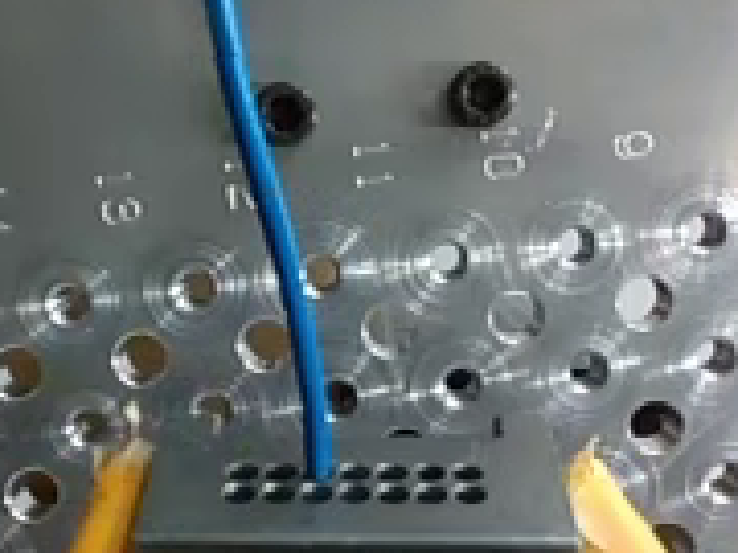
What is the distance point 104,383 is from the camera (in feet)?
0.638

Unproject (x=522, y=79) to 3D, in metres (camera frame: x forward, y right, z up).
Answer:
(0.191, 0.024, 0.030)

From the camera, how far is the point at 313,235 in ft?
0.633

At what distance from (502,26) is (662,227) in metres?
0.040

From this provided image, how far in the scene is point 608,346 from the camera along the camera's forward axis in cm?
19.5

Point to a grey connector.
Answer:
[354,514]

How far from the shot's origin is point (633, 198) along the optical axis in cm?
19.3

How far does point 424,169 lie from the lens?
0.630ft

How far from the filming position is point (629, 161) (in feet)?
0.632

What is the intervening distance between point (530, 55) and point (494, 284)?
0.036 m

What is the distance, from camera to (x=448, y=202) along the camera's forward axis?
19.3 centimetres

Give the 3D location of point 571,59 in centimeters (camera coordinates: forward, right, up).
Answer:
(19.1, 3.1, 3.3)

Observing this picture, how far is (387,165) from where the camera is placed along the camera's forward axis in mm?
192
